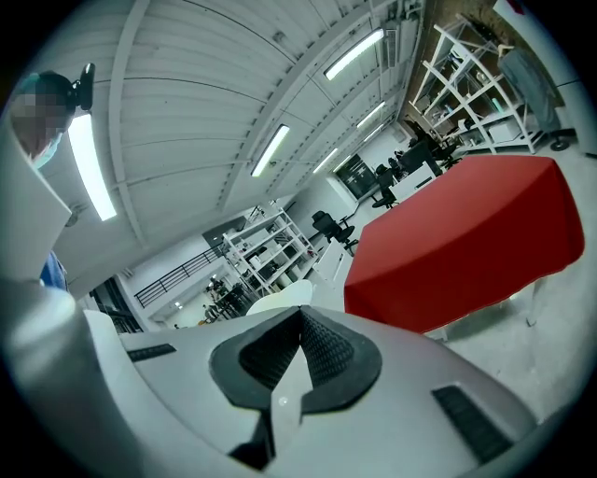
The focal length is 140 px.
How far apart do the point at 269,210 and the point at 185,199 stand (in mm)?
2393

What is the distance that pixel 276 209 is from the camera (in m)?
4.138

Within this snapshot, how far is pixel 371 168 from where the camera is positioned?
4.527 meters

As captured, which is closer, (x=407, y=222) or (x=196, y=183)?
(x=407, y=222)

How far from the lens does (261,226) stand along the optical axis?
339.6 cm

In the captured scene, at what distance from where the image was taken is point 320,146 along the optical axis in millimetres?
3925

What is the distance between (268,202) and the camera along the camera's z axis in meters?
4.297

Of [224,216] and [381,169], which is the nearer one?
[381,169]

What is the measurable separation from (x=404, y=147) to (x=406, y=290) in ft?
19.243

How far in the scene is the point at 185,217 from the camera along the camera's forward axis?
243.8cm

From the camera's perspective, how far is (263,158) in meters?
2.194

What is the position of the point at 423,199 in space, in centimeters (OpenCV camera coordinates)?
(53.9, -17.7, 49.6)

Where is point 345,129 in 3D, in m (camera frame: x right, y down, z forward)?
(1.441, -3.617, 3.838)

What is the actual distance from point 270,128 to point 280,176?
76.51 inches

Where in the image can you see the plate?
(278, 299)

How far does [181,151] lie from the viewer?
130.6 cm

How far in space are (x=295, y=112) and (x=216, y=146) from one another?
1.524 m
